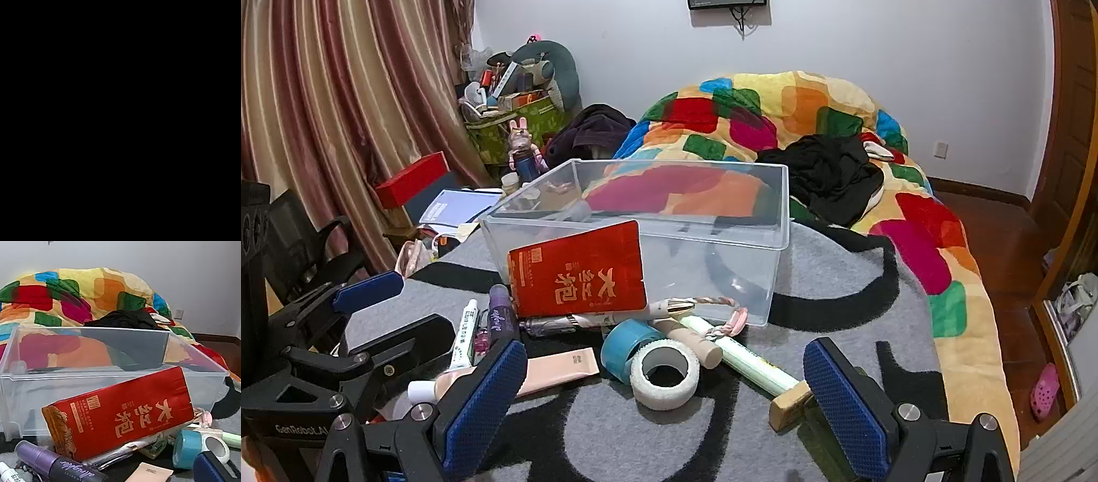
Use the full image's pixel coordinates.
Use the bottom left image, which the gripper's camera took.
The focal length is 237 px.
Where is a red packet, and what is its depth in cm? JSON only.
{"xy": [118, 418], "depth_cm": 21.0}
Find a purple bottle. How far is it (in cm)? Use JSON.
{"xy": [65, 470], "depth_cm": 17.7}
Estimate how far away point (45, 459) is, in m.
0.188
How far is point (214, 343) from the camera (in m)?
2.255
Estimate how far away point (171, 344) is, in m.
0.379
